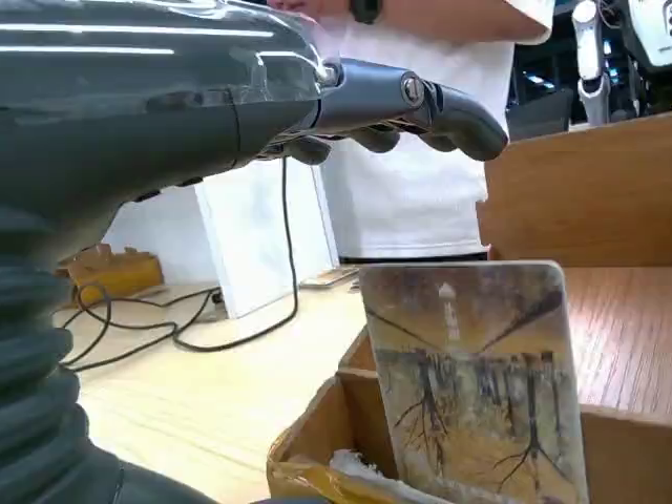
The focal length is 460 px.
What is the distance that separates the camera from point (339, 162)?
68.6cm

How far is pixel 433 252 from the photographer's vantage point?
660mm

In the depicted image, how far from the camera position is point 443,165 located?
62.5 centimetres

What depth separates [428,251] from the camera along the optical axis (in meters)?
0.662

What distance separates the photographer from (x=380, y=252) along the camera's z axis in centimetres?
69.1

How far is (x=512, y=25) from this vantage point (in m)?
0.576

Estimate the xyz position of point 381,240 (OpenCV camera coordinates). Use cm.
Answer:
(7.0, -1.6, 68.5)

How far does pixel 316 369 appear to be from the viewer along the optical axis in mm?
356

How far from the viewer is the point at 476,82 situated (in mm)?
633

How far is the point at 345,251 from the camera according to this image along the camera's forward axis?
0.717 m
